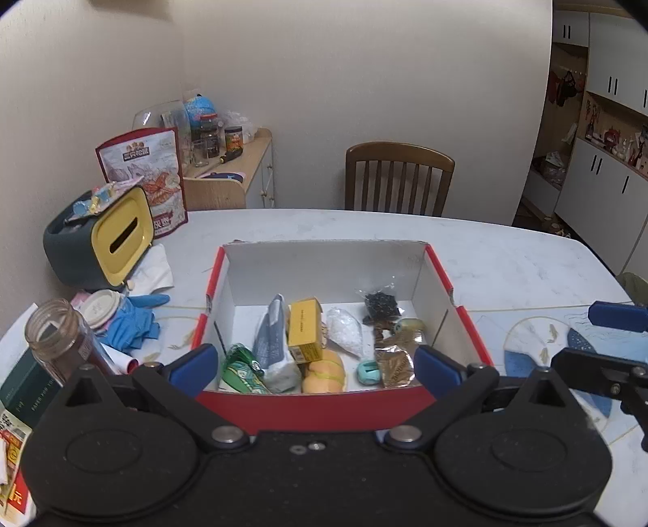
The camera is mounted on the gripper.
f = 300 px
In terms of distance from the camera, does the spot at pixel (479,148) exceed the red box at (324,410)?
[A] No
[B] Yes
[B] Yes
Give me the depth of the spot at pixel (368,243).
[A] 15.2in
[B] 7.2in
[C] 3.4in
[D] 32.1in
[A] 15.2in
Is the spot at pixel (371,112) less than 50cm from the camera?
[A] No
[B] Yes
[A] No
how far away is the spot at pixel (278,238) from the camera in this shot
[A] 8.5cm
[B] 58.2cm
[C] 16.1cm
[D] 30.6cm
[B] 58.2cm
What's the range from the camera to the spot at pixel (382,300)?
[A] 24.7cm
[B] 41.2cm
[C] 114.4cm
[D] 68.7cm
[B] 41.2cm
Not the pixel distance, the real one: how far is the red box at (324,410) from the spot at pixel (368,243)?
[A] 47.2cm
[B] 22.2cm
[B] 22.2cm
